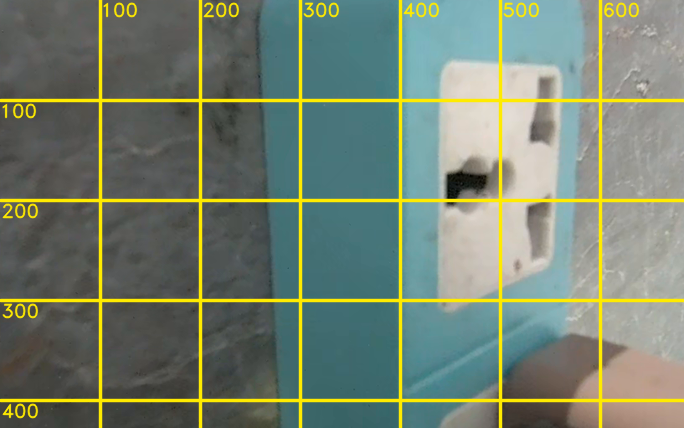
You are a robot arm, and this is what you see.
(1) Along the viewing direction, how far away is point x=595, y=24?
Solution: 0.166 m.
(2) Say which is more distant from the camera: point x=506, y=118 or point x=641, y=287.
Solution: Point x=641, y=287.
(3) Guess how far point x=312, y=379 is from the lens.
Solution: 0.094 m.
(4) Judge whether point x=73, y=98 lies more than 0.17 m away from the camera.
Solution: No.
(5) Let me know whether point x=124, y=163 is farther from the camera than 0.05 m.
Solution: Yes.
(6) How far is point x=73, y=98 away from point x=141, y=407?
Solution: 0.042 m.
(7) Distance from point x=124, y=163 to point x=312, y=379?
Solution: 0.043 m.
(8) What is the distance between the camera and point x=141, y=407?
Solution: 0.086 m.
